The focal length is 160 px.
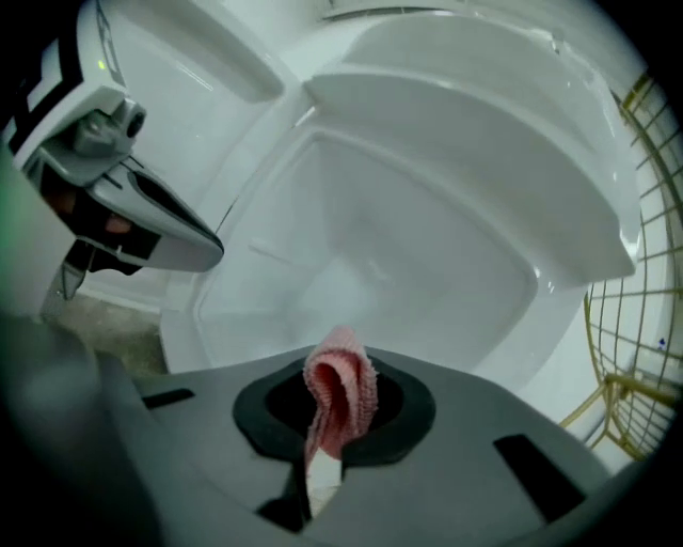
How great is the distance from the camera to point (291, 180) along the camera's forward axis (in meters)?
0.16

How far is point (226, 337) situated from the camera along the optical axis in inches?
8.09

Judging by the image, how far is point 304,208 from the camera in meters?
0.20

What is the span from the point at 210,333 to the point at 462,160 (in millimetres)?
329

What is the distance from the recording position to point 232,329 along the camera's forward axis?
22.1 centimetres

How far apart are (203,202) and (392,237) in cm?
26.1

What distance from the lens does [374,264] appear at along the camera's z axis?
262mm

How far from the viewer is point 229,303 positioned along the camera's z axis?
0.23 m

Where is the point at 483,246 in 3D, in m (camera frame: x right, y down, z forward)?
(0.103, -0.017, 0.094)

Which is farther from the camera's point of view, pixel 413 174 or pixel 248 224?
pixel 248 224

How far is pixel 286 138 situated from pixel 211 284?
20.5cm

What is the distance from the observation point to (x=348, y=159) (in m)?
0.15

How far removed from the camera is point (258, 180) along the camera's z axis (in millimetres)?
157

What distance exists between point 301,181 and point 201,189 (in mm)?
113

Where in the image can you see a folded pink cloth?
(338, 393)

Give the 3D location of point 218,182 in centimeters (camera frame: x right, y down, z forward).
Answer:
(-13.2, -9.4, 13.4)

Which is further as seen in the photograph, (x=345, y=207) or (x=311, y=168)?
(x=345, y=207)

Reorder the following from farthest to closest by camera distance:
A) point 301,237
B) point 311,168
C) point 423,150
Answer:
point 301,237 → point 311,168 → point 423,150
